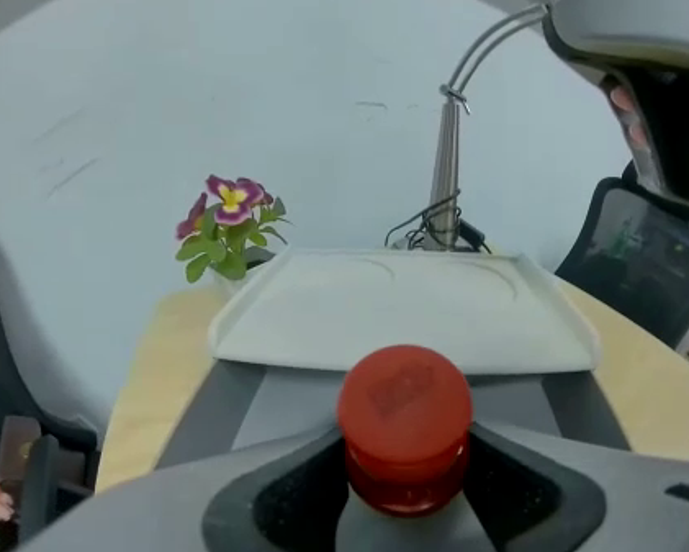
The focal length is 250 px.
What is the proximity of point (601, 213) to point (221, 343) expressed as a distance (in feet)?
3.29

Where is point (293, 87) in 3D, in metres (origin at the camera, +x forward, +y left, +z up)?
(0.447, 0.114, 0.373)

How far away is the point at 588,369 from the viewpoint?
10.0 cm

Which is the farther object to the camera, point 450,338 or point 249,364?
point 249,364

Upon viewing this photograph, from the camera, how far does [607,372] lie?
141 mm

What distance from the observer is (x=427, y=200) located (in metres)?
0.65

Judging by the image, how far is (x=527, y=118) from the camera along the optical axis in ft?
2.04

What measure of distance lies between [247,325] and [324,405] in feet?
0.26

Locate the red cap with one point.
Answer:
(405,420)

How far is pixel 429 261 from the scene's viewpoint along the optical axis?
236mm

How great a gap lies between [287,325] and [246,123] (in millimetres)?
464

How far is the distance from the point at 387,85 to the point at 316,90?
0.16 metres

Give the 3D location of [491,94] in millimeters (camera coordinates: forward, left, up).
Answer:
(561, -393, 549)

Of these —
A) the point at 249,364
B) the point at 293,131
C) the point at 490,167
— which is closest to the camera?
the point at 249,364

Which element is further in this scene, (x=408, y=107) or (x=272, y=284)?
(x=408, y=107)

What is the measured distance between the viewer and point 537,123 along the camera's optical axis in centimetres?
64.0

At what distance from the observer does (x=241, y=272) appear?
0.22 metres

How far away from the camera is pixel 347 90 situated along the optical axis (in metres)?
0.48
